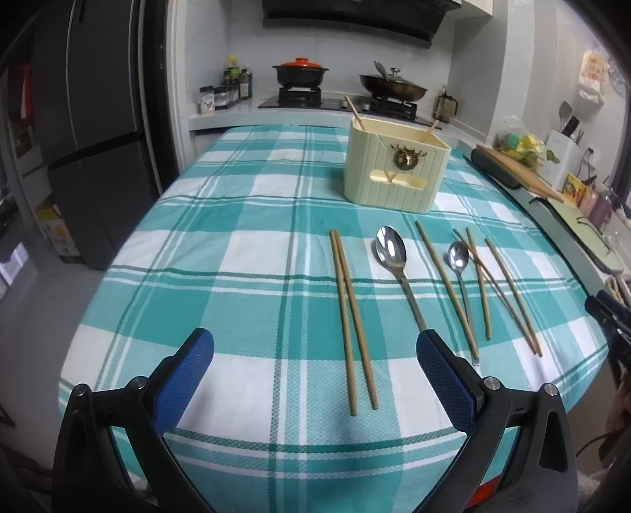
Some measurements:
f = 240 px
I want to know how far the teal checked tablecloth at (245, 253) is from the large spoon at (394, 261).
A: 17.8 cm
B: 141.5 cm
C: 35.6 cm
D: 71.0 cm
A

When you look at this picture and think about how far things are from the camera, which would you say is nearer, the spot at (356, 418) or the large spoon at (394, 261)?
A: the large spoon at (394, 261)
B: the spot at (356, 418)
B

How much distance separates the camera from the small spoon at (460, 263)?
A: 45.6 cm
B: 28.3 cm
C: 17.6 cm
B

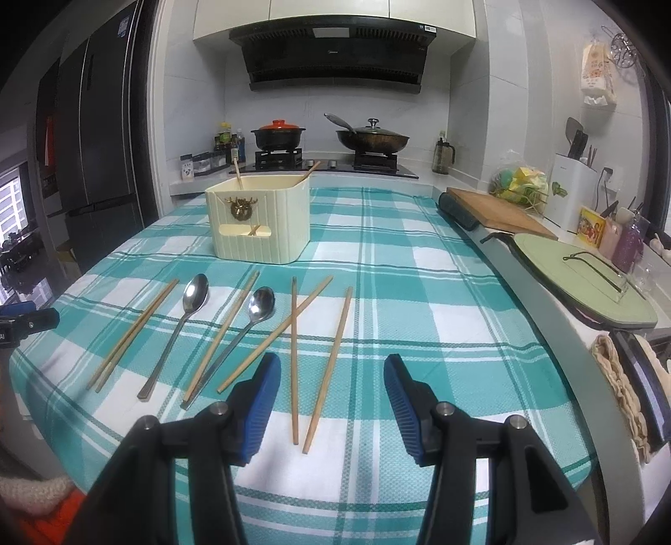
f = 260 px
I want to know how far the black pot at (278, 134) is from the holder at (260, 220).
A: 48.4 cm
B: 79.3 cm
C: 130.1 cm
B

When you look at this picture and think about how far things are from the camera, which would you say is nearer, the wok at (372, 141) or the wooden cutting board at (499, 214)?
A: the wok
B: the wooden cutting board
B

How much distance separates the camera from the black pot at (278, 134)?
A: 162.5 cm
B: 499.6 cm
C: 284.9 cm
D: 92.7 cm
D

